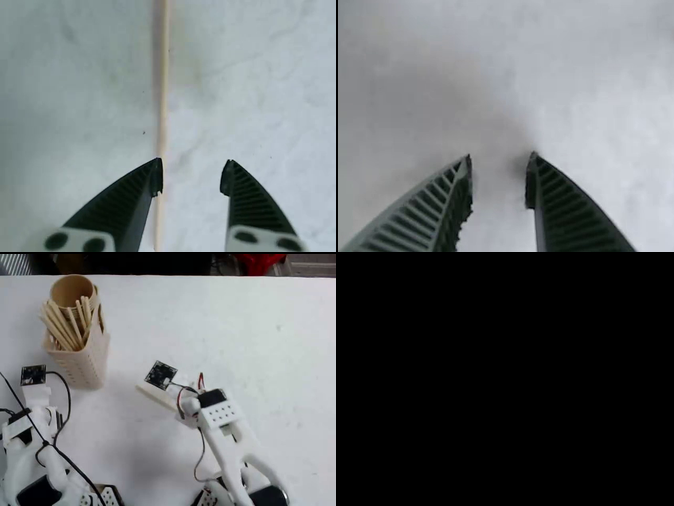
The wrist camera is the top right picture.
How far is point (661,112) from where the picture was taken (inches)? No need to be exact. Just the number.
5
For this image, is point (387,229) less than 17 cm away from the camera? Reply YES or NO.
YES.
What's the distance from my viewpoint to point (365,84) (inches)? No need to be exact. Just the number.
5
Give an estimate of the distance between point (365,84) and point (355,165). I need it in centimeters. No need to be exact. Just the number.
3
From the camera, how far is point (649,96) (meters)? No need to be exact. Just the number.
0.12
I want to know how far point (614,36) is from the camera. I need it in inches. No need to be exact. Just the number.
5
